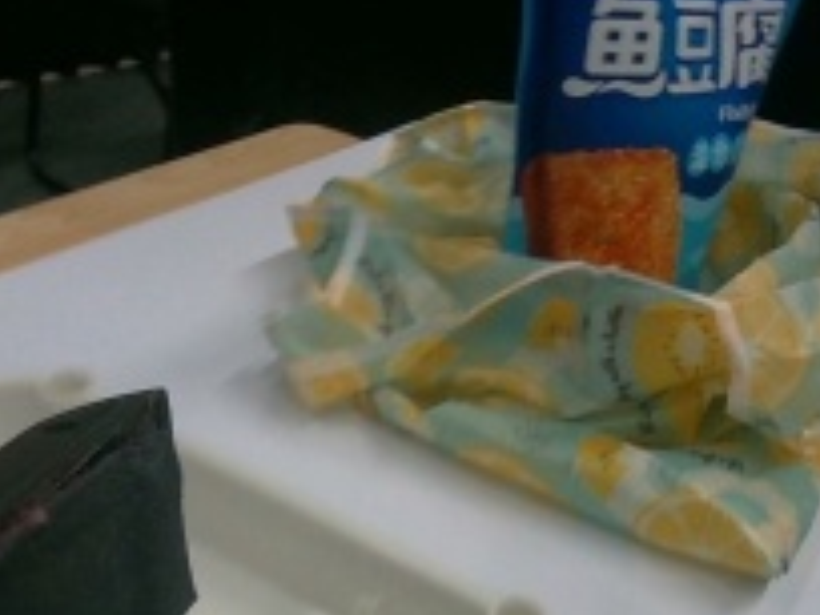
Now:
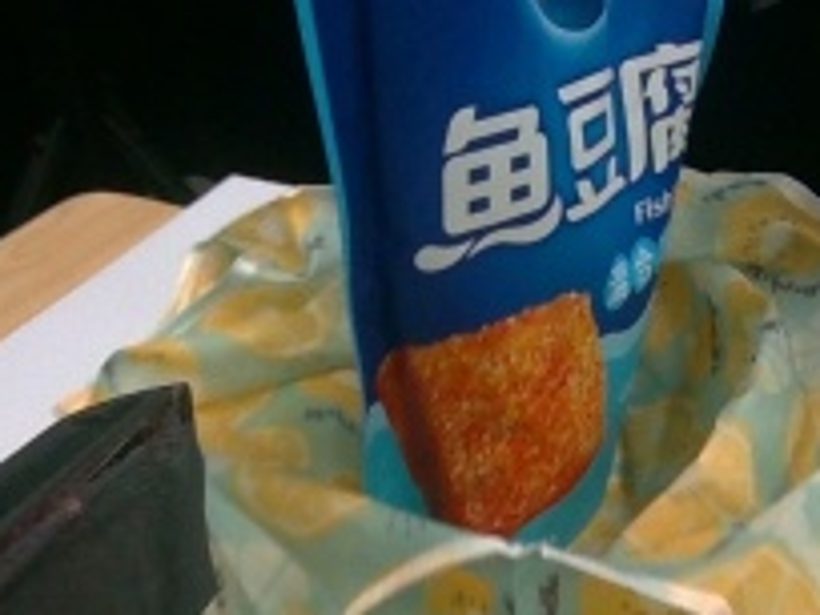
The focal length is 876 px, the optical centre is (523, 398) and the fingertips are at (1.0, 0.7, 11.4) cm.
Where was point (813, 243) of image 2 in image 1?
out of view
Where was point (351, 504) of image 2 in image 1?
[489, 252]
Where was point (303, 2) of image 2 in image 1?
out of view
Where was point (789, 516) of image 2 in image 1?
[788, 289]
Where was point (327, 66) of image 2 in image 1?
out of view
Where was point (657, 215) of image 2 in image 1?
[734, 119]
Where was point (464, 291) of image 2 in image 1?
[591, 119]
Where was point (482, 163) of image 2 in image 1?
[616, 29]
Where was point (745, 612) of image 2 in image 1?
[743, 322]
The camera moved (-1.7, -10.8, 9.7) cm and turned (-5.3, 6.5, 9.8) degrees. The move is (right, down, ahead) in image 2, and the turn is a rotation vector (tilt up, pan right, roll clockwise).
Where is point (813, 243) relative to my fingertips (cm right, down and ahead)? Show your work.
Same point in image 1: out of view, so can't triangulate
Depth ≈ 32.7 cm
Right of the camera = (x - centre x) × depth / focal length = (813 - 523) × 32.7 / 876 = 10.8 cm
Down from the camera = (y - centre y) × depth / focal length = (243 - 398) × 32.7 / 876 = -5.8 cm
Offset = (right, down, depth) - fingertips = (10.8, -5.8, 32.7) - (1.0, 0.7, 11.4) = (9.8, -6.5, 21.3) cm
Between the fingers? no
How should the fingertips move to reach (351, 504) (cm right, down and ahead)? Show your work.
Same point in image 1: (489, 252)
Lens distortion: small
With the camera's turn undone = (489, 252) rotated by (5.3, -6.5, -9.8) degrees = (355, 182)
Shift in y = 182 - 504 = -322 px
Pixels from centre = 182 - 398 = -216 px
Depth = (focal length × move down - pixels from centre × move ahead) / shift = (876 × (-10.8) - (-216) × 9.7) / (-322) = (-9460.8 - (-2095.2)) / (-322) = -7365.6 / (-322) = 22.9 cm
Right of the camera = (x - centre x) × depth / focal length = (351 - 523) × 22.9 / 876 = -4.5 cm
Down from the camera = (y - centre y) × depth / focal length = (504 - 398) × 22.9 / 876 = 2.8 cm
Offset = (right, down, depth) - fingertips = (-4.5, 2.8, 22.9) - (1.0, 0.7, 11.4) = (-5.5, 2.1, 11.5) cm
Between the fingers? no
